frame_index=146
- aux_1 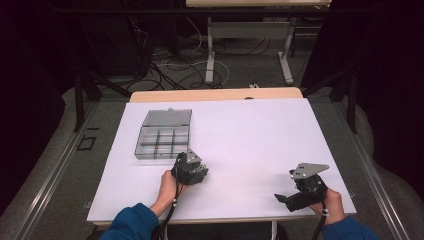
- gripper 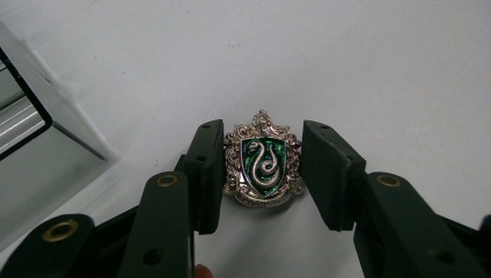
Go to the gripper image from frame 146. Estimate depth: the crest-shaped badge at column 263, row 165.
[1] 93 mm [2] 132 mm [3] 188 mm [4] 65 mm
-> [1] 93 mm
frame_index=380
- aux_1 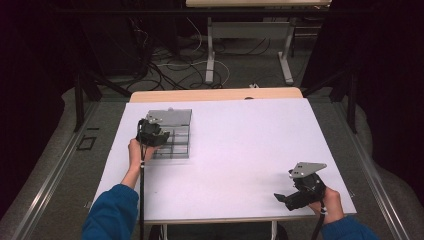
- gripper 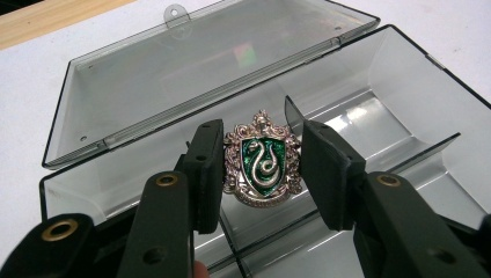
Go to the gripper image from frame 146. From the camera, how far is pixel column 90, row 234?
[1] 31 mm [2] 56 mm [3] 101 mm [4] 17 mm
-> [2] 56 mm
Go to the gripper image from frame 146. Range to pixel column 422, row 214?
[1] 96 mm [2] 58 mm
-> [2] 58 mm
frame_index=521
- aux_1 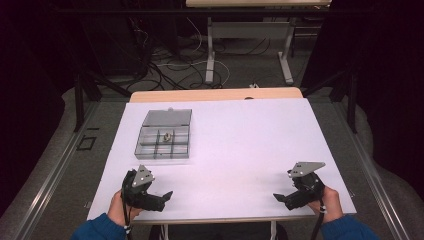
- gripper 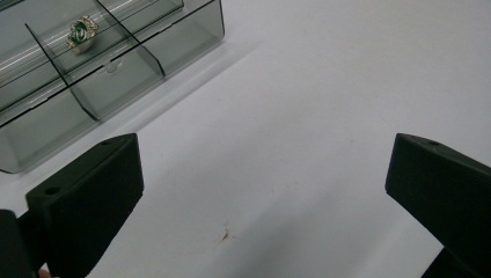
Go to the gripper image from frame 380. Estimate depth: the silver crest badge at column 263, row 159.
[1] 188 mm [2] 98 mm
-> [2] 98 mm
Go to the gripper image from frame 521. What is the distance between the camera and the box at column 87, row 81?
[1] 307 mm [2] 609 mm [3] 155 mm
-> [3] 155 mm
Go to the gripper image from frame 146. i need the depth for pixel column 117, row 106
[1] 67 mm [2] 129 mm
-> [2] 129 mm
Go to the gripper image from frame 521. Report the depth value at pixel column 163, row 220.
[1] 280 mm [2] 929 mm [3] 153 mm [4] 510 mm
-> [3] 153 mm
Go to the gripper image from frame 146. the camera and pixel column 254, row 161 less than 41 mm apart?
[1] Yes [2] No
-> [2] No
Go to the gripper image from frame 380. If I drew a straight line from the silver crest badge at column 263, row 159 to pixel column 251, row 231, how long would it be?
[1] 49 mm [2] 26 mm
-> [1] 49 mm
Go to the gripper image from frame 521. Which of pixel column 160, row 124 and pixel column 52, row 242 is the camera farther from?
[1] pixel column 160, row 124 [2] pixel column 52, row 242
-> [1] pixel column 160, row 124
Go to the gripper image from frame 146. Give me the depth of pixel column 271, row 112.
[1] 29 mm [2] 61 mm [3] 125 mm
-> [3] 125 mm
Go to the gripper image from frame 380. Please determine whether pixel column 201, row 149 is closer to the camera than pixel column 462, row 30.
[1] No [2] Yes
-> [2] Yes
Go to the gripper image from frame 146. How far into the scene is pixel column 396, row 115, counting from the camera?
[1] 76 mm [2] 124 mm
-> [2] 124 mm
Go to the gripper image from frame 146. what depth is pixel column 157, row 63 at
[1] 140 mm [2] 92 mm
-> [1] 140 mm
